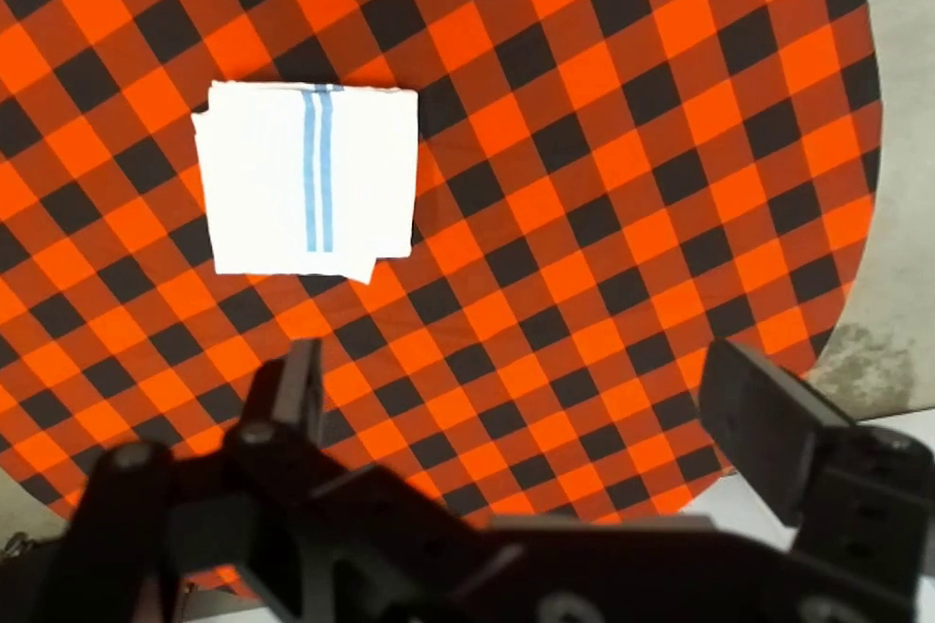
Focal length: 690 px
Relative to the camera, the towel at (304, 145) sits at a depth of 57 cm.
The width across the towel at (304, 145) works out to 18 cm.
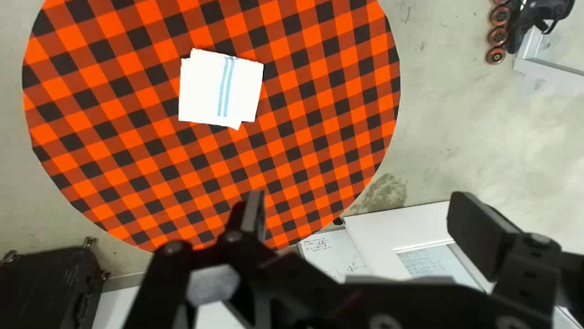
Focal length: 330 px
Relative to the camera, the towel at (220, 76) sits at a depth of 77 cm.
